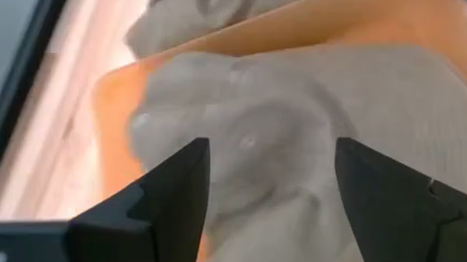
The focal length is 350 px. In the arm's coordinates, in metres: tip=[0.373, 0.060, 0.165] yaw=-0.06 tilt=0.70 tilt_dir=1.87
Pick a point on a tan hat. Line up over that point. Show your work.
Tan hat: at (315, 131)
Spot straight below the gripper: (303, 172)
Offset right in the picture ≈ 0.007 m
Offset up in the picture ≈ 0.018 m
Picture right, in the arm's axes = (cos(yaw), sin(yaw)) = (cos(-0.06), sin(-0.06)) = (0.998, -0.060)
Picture up, in the arm's axes = (-sin(yaw), cos(yaw)) = (0.060, 0.998)
Move = offset right * picture right + offset up * picture up = 0.007 * (0.998, -0.060) + 0.018 * (0.060, 0.998) = (0.008, 0.018) m
Target = tip + move = (0.373, 0.060) + (0.008, 0.018) = (0.381, 0.078) m
Length of the move = sqrt(0.008^2 + 0.018^2) = 0.01970 m
Lined up to begin with (within 0.02 m)? 0.01970 < 0.02, so yes
